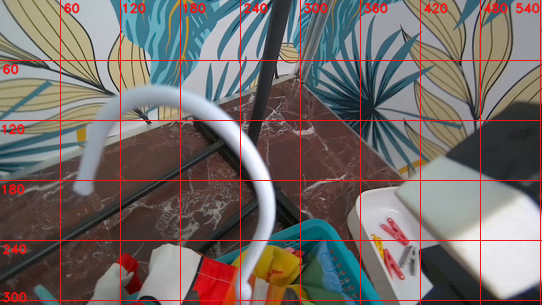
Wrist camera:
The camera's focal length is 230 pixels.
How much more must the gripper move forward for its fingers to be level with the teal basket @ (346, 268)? 17.9 centimetres
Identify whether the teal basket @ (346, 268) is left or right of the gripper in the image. right
